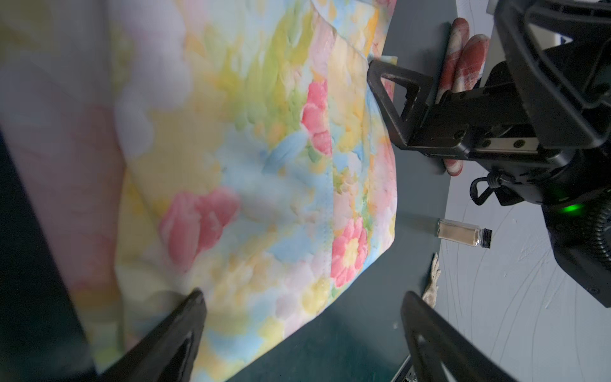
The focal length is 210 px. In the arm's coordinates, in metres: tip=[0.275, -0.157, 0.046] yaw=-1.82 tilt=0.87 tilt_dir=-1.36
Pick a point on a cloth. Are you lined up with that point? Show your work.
Cloth: pixel (194, 130)
Spot straight below the gripper: (274, 291)
Error right in the image ≈ -0.031 m
Error up in the image ≈ 0.072 m
Image right, in the arm's axes = (cos(yaw), sin(yaw)) = (cos(-1.82), sin(-1.82)) = (-0.247, -0.969)
Image up, in the arm's axes = (-sin(yaw), cos(yaw)) = (0.969, -0.247)
Move = error right × image right + error up × image up = -0.031 × (-0.247, -0.969) + 0.072 × (0.969, -0.247) = (0.077, 0.012) m
New position = tip + move = (0.275, -0.157) + (0.077, 0.012) = (0.352, -0.145) m
Length of the move = √(0.077² + 0.012²) = 0.078 m
Lined up (within 0.02 m)? 0.078 ≥ 0.02, so no
